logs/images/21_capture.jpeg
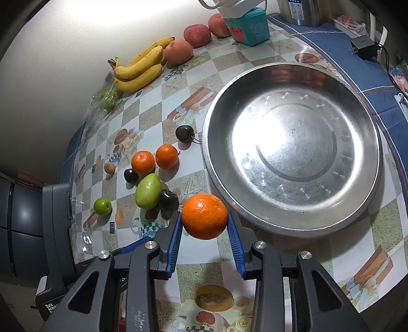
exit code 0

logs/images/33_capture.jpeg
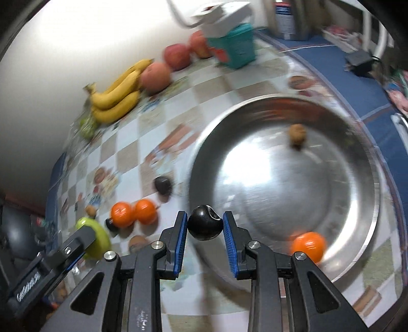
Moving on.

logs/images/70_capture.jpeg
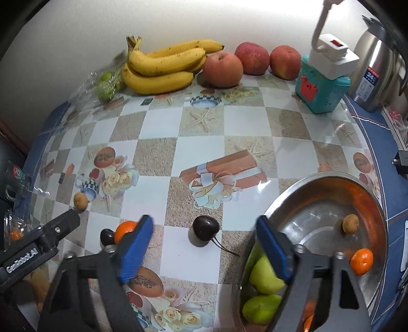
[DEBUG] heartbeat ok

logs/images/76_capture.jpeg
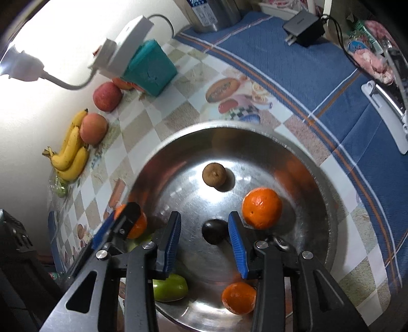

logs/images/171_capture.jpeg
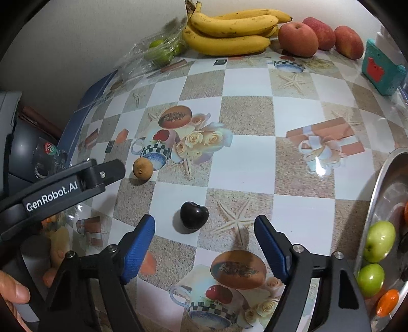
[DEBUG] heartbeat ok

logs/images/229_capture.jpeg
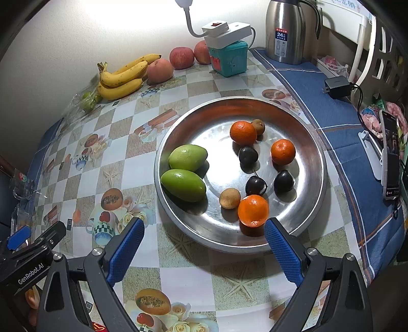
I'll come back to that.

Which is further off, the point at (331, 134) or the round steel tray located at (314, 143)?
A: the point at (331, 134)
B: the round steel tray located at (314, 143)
A
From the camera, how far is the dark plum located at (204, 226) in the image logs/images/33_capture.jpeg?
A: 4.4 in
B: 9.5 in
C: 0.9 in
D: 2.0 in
A
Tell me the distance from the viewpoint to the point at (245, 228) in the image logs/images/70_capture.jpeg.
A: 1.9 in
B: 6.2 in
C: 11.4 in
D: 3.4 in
B
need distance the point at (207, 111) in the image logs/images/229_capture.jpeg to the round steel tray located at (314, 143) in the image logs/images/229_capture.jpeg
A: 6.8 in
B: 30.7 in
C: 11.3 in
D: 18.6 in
A
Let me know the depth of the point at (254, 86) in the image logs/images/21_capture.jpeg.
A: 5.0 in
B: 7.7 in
B
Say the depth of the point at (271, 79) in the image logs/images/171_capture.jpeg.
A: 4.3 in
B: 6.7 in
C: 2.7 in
B
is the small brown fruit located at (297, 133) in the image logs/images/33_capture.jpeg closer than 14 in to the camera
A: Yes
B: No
A
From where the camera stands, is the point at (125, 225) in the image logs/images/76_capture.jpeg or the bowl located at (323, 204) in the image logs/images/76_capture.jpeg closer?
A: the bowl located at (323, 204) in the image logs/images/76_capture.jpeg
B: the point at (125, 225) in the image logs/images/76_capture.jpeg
A
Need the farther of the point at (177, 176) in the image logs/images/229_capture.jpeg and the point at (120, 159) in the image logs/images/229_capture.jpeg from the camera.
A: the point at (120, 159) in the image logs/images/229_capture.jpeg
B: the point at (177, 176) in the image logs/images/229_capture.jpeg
A
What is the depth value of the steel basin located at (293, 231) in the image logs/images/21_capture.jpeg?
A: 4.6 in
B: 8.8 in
A
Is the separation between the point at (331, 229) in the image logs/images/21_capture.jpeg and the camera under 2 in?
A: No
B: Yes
A
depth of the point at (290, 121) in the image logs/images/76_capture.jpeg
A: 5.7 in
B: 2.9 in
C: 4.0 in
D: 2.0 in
A
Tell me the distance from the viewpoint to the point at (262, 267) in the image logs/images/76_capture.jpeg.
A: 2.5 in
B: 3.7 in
A
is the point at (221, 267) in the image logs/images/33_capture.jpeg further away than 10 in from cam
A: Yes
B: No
B
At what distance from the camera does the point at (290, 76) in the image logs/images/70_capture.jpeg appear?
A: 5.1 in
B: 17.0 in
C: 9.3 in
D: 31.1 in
C
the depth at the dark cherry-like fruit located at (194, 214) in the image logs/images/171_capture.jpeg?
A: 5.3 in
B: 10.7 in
A
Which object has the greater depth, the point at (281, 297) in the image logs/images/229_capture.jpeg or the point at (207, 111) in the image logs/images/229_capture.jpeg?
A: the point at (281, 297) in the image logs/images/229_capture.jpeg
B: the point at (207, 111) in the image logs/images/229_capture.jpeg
B
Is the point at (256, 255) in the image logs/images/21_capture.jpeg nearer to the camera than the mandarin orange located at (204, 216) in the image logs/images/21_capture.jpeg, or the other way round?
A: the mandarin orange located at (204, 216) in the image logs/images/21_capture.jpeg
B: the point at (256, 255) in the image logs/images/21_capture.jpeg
B
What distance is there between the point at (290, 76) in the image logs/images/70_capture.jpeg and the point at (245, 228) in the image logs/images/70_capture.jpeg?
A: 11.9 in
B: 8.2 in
A
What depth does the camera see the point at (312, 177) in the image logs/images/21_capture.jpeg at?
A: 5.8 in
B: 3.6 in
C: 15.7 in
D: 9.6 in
A
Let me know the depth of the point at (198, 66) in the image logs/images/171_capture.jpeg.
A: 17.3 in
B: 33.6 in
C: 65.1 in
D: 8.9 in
D
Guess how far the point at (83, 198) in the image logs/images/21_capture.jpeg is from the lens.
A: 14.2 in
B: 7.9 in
A
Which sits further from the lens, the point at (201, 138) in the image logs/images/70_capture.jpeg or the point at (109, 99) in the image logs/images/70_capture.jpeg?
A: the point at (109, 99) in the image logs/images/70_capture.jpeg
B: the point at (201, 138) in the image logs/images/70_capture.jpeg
A
